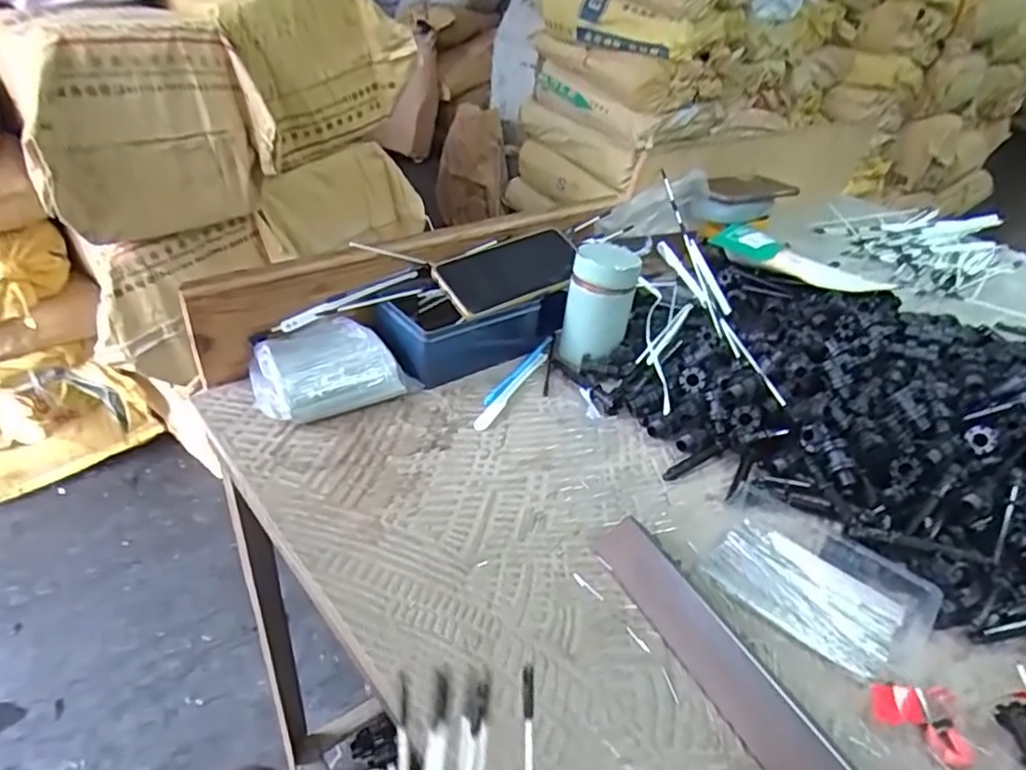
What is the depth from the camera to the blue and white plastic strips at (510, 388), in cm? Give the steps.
Edges: (552, 337), (473, 428)
Real span across the view ~ 11.6 cm
Apparent span = sqrt((552 - 473)**2 + (428 - 337)**2) = 121 px
Focal length ~ 650 px
Distance from the camera = focal length * real span / apparent span = 650 * 11.6 / 121 = 62.3 cm
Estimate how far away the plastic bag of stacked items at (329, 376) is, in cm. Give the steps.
Edges: (252, 391), (390, 350)
Real span across the view ~ 12.8 cm
Apparent span = sqrt((390 - 252)**2 + (391 - 350)**2) = 144 px
Distance from the camera = focal length * real span / apparent span = 650 * 12.8 / 144 = 57.8 cm
